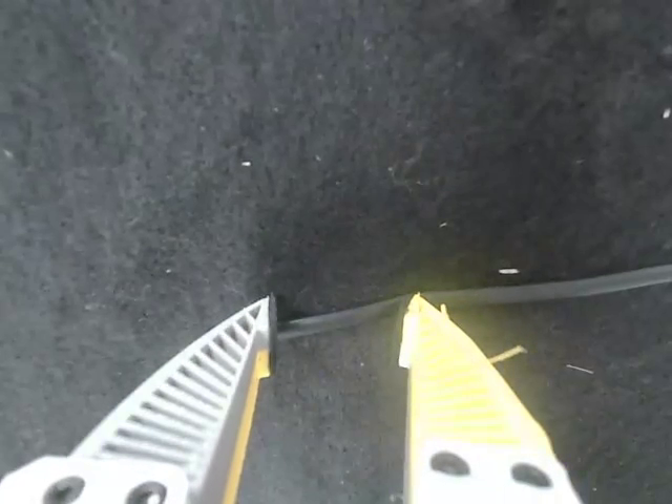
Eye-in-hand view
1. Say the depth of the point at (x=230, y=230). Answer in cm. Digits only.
11.3
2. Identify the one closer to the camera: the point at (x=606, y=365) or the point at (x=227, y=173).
point at (x=227, y=173)
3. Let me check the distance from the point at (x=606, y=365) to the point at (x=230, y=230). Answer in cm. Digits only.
10.7
